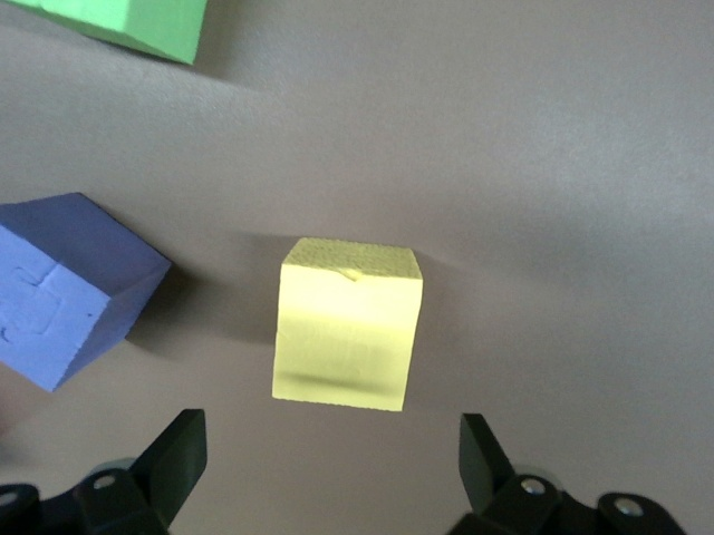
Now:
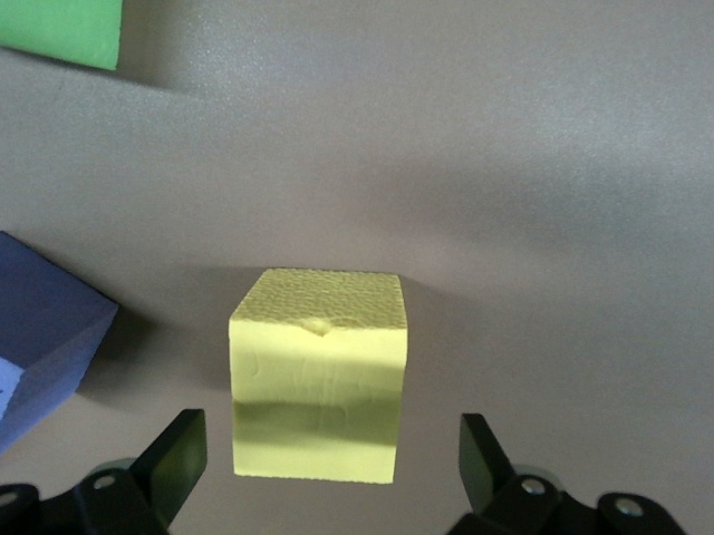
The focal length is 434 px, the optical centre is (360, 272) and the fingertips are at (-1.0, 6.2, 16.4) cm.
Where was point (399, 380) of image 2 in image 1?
[413, 324]
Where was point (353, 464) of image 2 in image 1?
[370, 392]
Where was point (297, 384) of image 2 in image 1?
[331, 320]
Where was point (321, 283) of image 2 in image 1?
[349, 249]
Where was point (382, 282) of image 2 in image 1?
[398, 252]
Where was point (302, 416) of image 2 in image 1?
[333, 349]
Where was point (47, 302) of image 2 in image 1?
[117, 250]
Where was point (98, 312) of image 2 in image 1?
[158, 265]
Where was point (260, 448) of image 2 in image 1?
[295, 376]
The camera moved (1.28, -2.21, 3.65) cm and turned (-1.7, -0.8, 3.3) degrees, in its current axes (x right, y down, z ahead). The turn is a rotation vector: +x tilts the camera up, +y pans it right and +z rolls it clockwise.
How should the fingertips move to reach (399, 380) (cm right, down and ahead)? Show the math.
In image 1: (413, 324)
Lens distortion: small
With the camera's turn undone = (413, 324) rotated by (1.7, 0.8, -3.3) degrees = (422, 308)
Parallax in y = 308 - 380 = -72 px
Pixels from centre = 308 - 272 = 36 px
Depth = (focal length * move down - pixels from centre * move ahead) / parallax = (434 * (-2.21) - 36 * 3.65) / (-72) = (-959.14 - 131.4) / (-72) = -1090.54 / (-72) = 15.1 cm
Right of the camera = (x - centre x) * depth / focal length = (399 - 360) * 15.1 / 434 = 1.4 cm
Down from the camera = (y - centre y) * depth / focal length = (380 - 272) * 15.1 / 434 = 3.8 cm
Offset = (right, down, depth) - fingertips = (1.4, 3.8, 15.1) - (-1.0, 6.2, 16.4) = (2.4, -2.4, -1.3) cm
If I closed now, would that point be between the fingertips? no
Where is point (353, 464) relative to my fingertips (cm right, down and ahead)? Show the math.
In image 1: (370, 392)
Lens distortion: small
With the camera's turn undone = (370, 392) rotated by (1.7, 0.8, -3.3) degrees = (382, 377)
Parallax in y = 377 - 464 = -87 px
Pixels from centre = 377 - 272 = 105 px
Depth = (focal length * move down - pixels from centre * move ahead) / parallax = (434 * (-2.21) - 105 * 3.65) / (-87) = (-959.14 - 383.25) / (-87) = -1342.39 / (-87) = 15.4 cm
Right of the camera = (x - centre x) * depth / focal length = (353 - 360) * 15.4 / 434 = -0.2 cm
Down from the camera = (y - centre y) * depth / focal length = (464 - 272) * 15.4 / 434 = 6.8 cm
Offset = (right, down, depth) - fingertips = (-0.2, 6.8, 15.4) - (-1.0, 6.2, 16.4) = (0.8, 0.6, -1.0) cm
If I closed now, would that point be between the fingertips? yes
